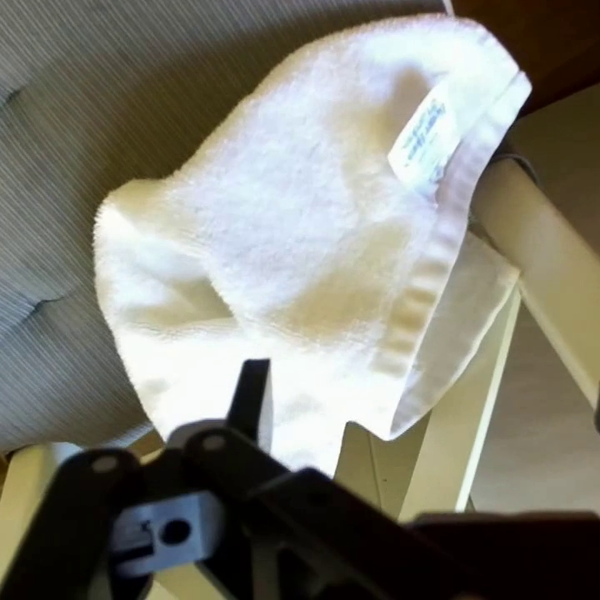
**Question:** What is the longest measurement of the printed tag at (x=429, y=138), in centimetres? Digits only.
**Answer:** 4.1

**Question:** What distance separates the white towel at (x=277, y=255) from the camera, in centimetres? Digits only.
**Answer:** 24.7

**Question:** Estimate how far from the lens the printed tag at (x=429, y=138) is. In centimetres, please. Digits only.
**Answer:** 25.3

